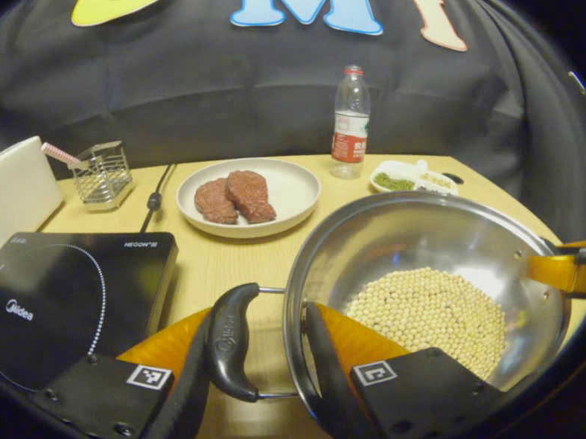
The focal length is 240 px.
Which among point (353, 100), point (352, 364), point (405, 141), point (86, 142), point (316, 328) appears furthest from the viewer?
point (405, 141)

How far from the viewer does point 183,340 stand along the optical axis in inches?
3.75

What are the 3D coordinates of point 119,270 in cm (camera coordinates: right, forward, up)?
(-14.0, 15.3, -5.1)

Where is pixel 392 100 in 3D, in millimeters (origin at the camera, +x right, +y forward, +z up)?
(237, 439, 295)

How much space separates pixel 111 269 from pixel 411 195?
289 mm

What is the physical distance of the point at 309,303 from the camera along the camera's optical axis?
0.142 m

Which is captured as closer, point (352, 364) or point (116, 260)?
point (352, 364)

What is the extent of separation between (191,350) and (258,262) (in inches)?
6.51

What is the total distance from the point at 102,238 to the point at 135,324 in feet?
0.396

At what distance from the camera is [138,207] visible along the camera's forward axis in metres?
0.329

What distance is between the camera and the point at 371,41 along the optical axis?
0.351 m

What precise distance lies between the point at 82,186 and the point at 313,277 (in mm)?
417

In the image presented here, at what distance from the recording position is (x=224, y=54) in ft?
1.154

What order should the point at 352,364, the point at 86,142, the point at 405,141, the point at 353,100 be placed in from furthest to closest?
the point at 405,141
the point at 86,142
the point at 353,100
the point at 352,364

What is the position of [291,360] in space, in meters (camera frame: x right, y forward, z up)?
(0.002, 0.098, -0.079)

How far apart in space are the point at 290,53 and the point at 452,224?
0.447 meters

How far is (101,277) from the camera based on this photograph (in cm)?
14.2

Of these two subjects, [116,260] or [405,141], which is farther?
[405,141]

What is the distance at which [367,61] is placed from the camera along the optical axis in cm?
38.1

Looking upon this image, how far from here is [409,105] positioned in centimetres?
45.7

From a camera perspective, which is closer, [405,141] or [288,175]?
[288,175]

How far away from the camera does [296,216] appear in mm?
272

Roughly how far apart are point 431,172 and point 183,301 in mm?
477
